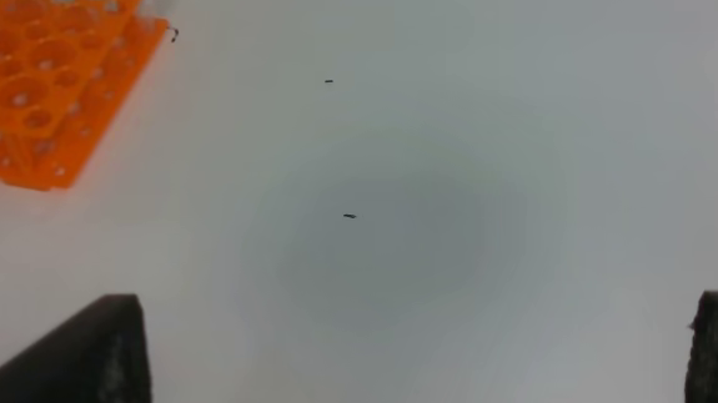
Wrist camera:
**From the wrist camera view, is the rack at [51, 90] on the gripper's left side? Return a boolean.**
true

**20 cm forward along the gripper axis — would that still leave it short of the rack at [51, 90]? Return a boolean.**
true

